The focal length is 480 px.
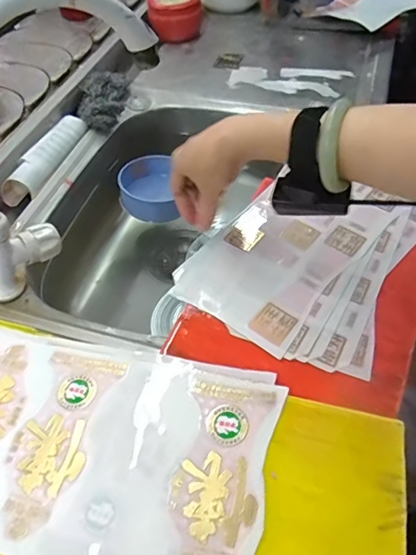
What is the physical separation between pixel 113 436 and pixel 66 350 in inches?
4.04

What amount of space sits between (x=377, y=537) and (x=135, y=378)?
227 mm

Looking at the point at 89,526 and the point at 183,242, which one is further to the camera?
the point at 183,242

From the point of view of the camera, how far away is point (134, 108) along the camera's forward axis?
0.760 m

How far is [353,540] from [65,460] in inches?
9.07

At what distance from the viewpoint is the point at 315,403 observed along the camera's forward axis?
421 millimetres

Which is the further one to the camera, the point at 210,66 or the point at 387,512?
the point at 210,66

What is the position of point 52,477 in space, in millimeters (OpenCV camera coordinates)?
(-126, 162, 399)

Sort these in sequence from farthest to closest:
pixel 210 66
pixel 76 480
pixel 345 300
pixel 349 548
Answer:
pixel 210 66 → pixel 345 300 → pixel 76 480 → pixel 349 548

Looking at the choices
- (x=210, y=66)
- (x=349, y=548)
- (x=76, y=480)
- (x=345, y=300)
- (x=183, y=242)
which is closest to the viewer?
(x=349, y=548)

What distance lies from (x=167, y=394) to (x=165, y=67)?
2.025ft

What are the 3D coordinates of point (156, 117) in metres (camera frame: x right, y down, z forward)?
(-0.084, -0.261, 0.769)

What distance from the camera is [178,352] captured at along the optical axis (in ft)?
1.516

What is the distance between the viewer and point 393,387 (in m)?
0.436

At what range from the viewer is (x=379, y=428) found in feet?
1.320

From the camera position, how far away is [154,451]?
407mm

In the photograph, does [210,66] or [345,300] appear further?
[210,66]

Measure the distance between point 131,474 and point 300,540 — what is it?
0.448 feet

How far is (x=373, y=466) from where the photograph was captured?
38.9cm

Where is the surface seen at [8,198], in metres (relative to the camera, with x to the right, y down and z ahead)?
(-0.270, -0.107, 0.641)

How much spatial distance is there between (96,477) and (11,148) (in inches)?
18.59

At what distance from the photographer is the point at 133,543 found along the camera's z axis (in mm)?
367

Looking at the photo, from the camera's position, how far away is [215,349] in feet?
1.524
